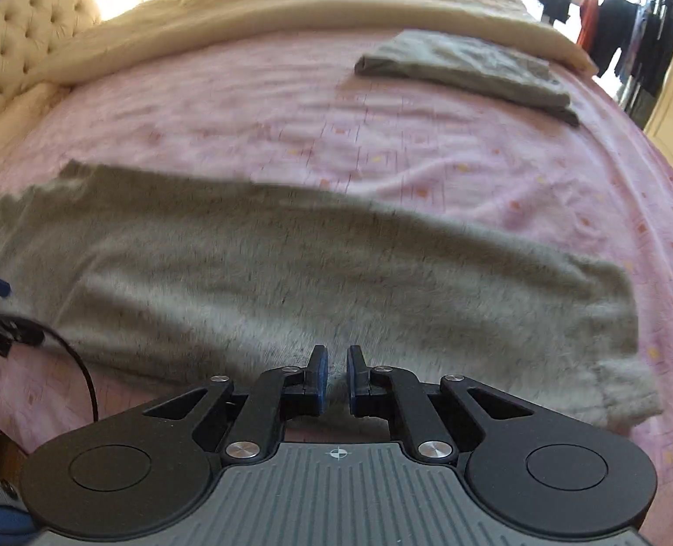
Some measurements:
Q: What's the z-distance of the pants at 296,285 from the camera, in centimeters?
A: around 21.8 centimeters
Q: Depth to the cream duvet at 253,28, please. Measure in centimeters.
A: around 60.9 centimeters
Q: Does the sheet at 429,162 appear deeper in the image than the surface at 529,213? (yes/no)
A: yes
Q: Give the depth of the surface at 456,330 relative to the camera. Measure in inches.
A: around 7.6 inches
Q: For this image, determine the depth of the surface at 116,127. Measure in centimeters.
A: around 41.8 centimeters
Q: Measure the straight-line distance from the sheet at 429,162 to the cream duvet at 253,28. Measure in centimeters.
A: around 65.3 centimeters
